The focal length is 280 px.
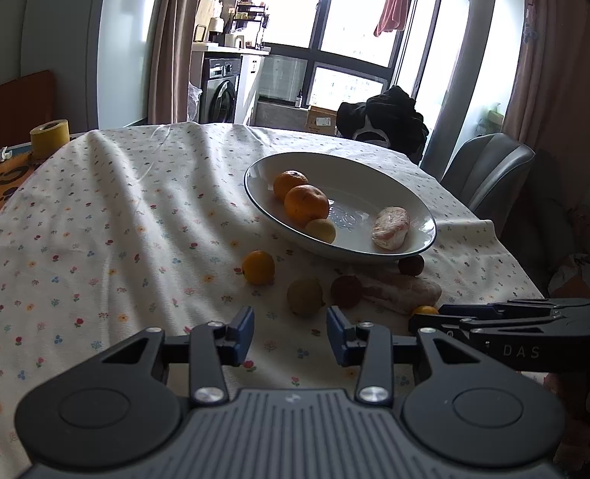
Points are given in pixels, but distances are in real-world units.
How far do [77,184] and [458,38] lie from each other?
5.324ft

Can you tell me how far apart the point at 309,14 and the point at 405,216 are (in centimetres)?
290.7

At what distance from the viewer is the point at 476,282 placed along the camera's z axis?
0.900 ft

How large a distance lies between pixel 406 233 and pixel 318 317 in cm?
14.2

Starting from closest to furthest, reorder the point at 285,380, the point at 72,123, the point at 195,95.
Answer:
the point at 285,380
the point at 72,123
the point at 195,95

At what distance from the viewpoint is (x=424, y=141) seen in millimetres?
1213

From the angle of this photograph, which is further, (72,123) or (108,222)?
(72,123)

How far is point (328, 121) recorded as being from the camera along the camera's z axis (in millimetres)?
2379

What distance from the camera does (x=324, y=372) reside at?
165 mm

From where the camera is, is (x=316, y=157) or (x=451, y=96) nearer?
(x=316, y=157)

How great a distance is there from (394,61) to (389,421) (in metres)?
2.982

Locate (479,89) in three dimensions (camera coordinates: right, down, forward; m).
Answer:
(0.900, -0.738, 1.004)

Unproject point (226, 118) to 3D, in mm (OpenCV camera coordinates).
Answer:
(-511, -904, 1926)

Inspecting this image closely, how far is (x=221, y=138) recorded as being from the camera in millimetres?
463

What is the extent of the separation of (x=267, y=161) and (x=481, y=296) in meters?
0.291

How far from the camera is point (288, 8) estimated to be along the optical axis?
2.141 m

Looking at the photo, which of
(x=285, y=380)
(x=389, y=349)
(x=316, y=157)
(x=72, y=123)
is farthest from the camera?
(x=72, y=123)

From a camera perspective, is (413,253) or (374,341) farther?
(413,253)

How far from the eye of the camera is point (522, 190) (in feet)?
3.559

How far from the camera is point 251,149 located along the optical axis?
1.442 feet

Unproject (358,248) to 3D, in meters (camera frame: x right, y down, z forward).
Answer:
(0.062, 0.009, 0.270)

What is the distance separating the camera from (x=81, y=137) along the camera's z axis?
380mm

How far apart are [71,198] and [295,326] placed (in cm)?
29.2
